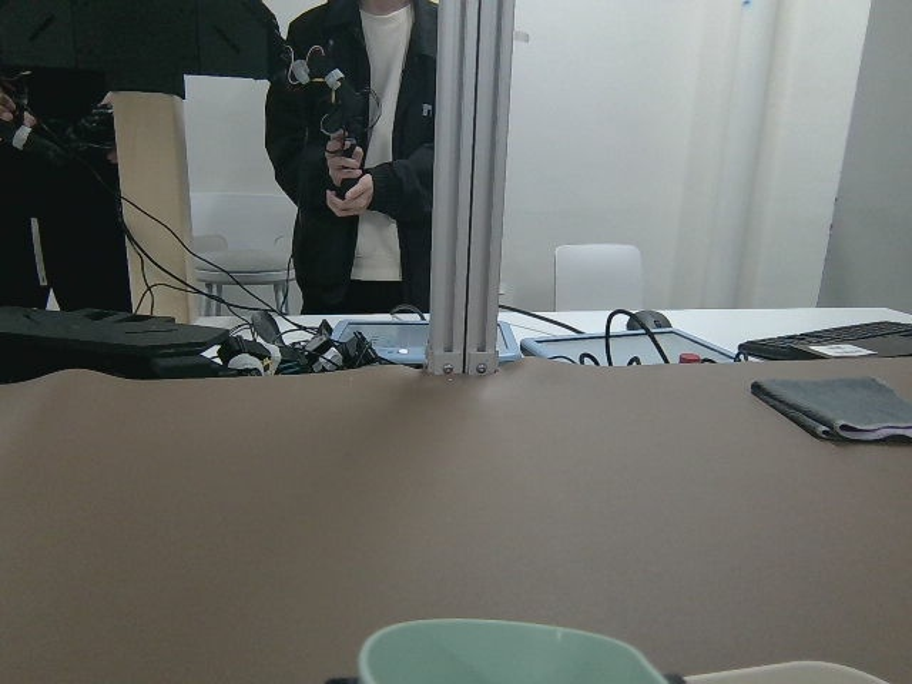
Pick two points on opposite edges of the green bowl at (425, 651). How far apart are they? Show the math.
Physical span ≈ 8.6 cm
Opposite edges: (361, 651), (636, 651)
Apparent span = 636 − 361 = 275 px
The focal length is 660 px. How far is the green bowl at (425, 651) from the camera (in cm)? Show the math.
Distance = focal length × physical span ÷ apparent span = 660 × 8.6 ÷ 275 = 20.6 cm
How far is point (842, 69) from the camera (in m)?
2.11
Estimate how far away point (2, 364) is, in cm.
61.6
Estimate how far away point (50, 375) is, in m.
0.58
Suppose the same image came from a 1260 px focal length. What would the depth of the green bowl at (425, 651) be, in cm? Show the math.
Distance = focal length × physical span ÷ apparent span = 1260 × 8.6 ÷ 275 = 39.4 cm
